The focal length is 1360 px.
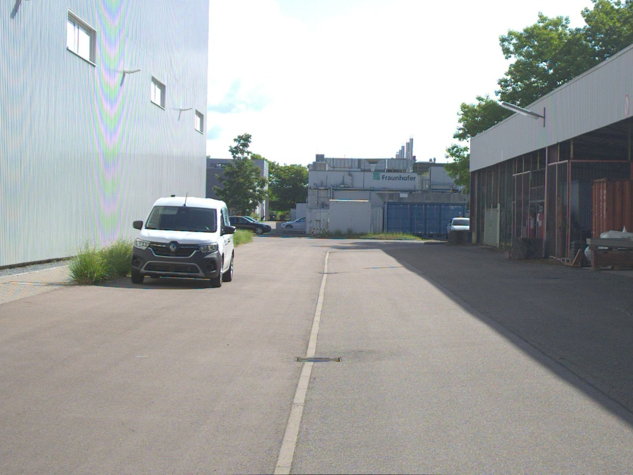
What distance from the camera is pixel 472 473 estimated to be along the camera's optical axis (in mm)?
8076

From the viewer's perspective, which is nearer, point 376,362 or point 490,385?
point 490,385

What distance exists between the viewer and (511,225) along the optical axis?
62836 millimetres

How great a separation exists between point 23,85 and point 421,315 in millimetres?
12530

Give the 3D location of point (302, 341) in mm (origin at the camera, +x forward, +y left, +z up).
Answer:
(16933, 174, -1292)

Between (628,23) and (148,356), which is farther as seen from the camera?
(628,23)

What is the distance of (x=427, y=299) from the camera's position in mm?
24601

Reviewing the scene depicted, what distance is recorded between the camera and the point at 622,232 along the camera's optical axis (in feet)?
128

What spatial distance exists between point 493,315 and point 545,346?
185 inches

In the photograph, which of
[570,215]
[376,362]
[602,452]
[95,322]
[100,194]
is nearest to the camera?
[602,452]

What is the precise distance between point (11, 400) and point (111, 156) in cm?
3018

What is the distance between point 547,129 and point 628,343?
3392 centimetres

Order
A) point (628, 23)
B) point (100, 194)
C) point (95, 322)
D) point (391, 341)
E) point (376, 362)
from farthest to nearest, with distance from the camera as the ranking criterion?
point (628, 23), point (100, 194), point (95, 322), point (391, 341), point (376, 362)

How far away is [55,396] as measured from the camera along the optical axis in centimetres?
1112

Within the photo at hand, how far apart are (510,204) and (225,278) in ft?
122

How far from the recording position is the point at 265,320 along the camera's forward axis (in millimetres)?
19823

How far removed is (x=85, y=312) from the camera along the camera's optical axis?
19565mm

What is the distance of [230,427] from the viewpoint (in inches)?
388

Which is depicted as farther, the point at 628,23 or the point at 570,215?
the point at 628,23

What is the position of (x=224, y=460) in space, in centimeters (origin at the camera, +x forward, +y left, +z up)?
(856, 58, -140)

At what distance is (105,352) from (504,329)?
5.89 meters

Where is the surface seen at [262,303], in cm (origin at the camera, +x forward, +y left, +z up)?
(2308, 91, -112)

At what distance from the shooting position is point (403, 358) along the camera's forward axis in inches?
588
